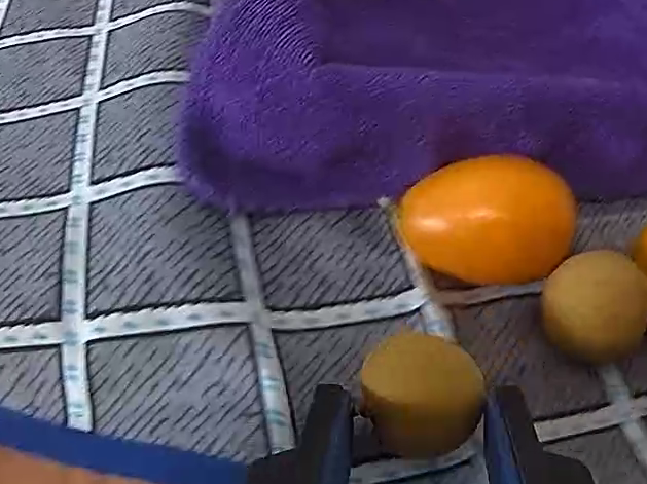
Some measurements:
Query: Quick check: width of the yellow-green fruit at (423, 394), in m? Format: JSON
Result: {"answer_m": 0.02}
